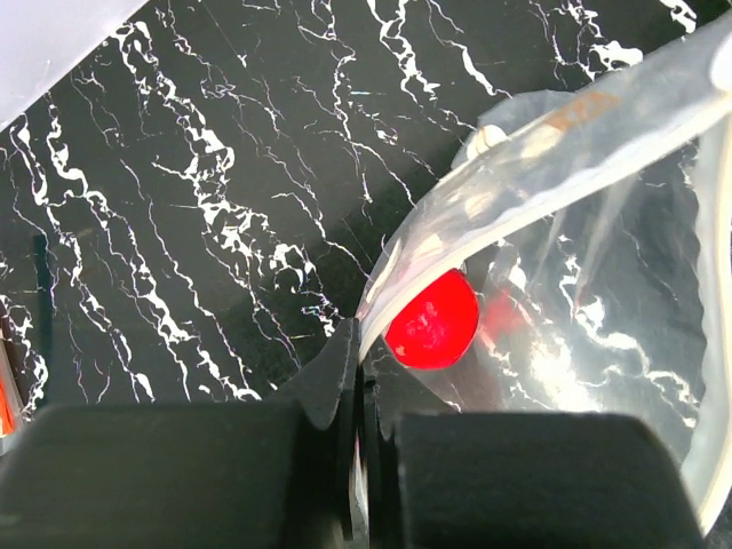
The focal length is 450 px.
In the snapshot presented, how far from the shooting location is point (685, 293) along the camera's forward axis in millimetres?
323

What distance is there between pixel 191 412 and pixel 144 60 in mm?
530

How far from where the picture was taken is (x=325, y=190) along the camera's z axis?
1.292ft

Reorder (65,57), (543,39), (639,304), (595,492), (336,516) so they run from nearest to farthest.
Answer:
(595,492) → (336,516) → (639,304) → (543,39) → (65,57)

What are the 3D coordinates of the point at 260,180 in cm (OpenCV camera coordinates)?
(-9.9, -9.1, 41.1)

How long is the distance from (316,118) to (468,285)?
8.10 inches

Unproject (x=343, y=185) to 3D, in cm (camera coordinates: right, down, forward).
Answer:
(-2.1, -8.1, 39.0)

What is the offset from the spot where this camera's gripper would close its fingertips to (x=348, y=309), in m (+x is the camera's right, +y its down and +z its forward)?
(-0.014, 0.007, 0.229)

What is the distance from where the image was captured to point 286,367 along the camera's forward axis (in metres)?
0.387

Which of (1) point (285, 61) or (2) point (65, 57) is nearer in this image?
(1) point (285, 61)

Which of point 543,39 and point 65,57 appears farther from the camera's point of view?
point 65,57

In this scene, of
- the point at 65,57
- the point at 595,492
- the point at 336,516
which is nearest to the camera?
the point at 595,492

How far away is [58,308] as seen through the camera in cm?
45.2

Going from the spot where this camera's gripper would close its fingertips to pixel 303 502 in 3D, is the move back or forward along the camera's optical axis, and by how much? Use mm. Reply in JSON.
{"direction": "back", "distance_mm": 102}

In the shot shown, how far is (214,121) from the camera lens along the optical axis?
0.429 metres

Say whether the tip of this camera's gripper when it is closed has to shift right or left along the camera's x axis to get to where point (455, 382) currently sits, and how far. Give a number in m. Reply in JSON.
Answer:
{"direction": "right", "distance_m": 0.071}

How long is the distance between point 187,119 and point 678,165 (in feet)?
1.415

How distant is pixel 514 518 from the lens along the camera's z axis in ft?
0.097

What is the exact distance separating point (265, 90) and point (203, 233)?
5.80 inches

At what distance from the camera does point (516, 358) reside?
344 mm

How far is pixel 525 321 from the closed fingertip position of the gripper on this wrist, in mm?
232

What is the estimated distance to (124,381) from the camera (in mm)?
425

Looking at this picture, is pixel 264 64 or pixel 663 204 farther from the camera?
pixel 264 64

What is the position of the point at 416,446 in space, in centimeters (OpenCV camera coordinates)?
(0.4, 1.3, 3.3)

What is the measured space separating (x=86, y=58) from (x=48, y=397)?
1.177 ft

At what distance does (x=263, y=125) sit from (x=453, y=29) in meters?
0.188

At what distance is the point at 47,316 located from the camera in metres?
0.454
